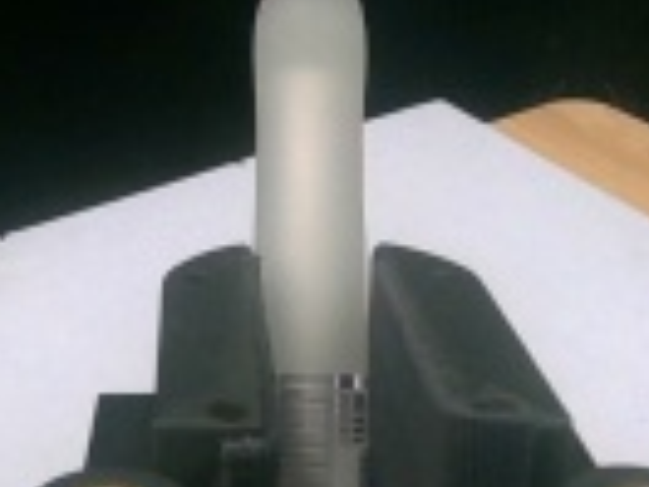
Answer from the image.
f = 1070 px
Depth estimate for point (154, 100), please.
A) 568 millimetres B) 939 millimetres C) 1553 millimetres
B) 939 millimetres
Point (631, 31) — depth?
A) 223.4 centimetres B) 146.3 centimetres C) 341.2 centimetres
B) 146.3 centimetres
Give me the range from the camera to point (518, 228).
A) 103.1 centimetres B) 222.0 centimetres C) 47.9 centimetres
C) 47.9 centimetres
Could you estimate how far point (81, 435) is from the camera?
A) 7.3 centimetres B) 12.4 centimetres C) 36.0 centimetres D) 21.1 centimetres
C) 36.0 centimetres
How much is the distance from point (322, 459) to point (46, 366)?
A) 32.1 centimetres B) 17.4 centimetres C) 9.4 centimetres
A) 32.1 centimetres
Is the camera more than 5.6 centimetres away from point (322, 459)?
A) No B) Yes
B) Yes
